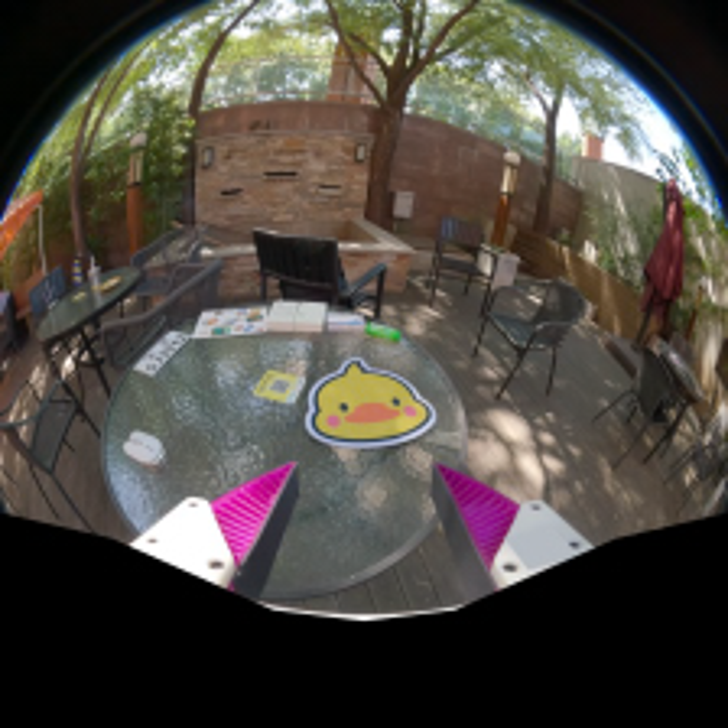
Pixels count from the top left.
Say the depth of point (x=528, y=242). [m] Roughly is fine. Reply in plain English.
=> Depth: 4.5 meters.
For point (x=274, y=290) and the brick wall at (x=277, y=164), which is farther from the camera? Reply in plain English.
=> The brick wall at (x=277, y=164), I'd say.
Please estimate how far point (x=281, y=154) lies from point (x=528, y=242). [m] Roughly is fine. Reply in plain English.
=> That's roughly 4.7 meters.
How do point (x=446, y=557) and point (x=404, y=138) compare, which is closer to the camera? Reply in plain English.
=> Point (x=446, y=557) is nearer.
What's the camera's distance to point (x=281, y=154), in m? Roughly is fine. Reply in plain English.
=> It's 3.1 meters away.
